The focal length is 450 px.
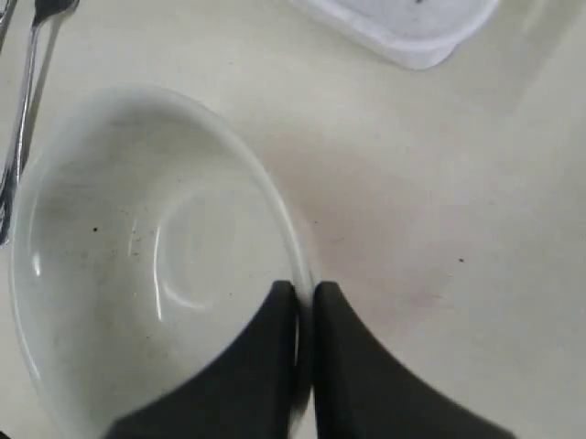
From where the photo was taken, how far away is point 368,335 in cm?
8.9

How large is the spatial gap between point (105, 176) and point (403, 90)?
0.418ft

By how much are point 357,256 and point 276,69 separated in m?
0.096

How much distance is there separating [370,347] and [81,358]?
11.7cm

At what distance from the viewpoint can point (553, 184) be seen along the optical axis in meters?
0.184

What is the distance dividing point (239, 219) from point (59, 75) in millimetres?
152

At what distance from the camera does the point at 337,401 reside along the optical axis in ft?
0.211

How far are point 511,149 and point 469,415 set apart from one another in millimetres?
152

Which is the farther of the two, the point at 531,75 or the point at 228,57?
the point at 228,57

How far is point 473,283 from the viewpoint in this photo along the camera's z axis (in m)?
0.196

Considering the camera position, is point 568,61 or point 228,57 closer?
point 568,61

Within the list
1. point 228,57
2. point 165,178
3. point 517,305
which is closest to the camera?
point 165,178

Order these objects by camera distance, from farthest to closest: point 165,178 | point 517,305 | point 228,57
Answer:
1. point 228,57
2. point 517,305
3. point 165,178

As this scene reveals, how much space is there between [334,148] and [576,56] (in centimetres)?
10.2

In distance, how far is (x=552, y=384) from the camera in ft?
0.620

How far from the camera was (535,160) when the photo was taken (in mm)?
186

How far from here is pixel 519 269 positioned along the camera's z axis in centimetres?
19.0

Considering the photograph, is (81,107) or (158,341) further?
(81,107)

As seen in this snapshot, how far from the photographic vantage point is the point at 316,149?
212 millimetres

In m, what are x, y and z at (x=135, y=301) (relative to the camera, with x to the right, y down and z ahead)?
(-0.060, 0.038, 0.174)

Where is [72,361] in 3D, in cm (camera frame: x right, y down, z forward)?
(-7.4, 5.4, 15.5)

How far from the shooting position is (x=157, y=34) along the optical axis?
0.759 feet

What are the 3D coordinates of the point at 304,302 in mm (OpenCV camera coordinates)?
(3, 25, 113)
